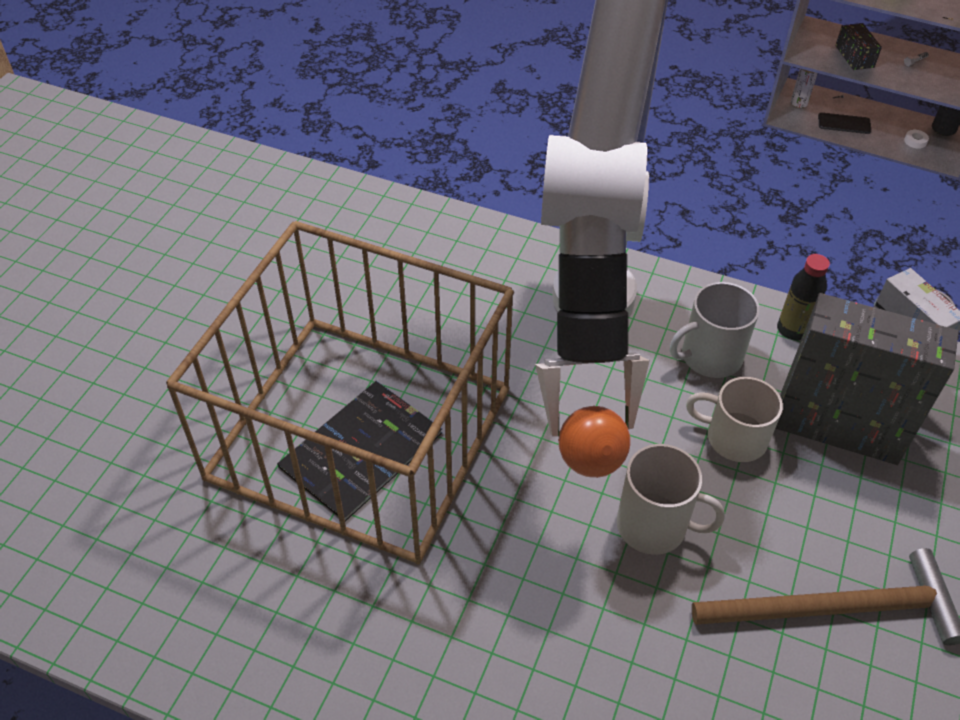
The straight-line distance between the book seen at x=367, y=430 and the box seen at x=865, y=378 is 0.62 meters.
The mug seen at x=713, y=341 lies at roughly 1.35 meters from the camera.
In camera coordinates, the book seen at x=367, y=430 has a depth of 1.33 meters.
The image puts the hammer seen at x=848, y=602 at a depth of 1.16 meters.
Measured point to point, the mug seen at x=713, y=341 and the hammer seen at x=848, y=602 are 0.37 meters apart.
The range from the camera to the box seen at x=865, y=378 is 1.22 meters.
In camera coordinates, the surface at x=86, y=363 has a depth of 1.41 meters.
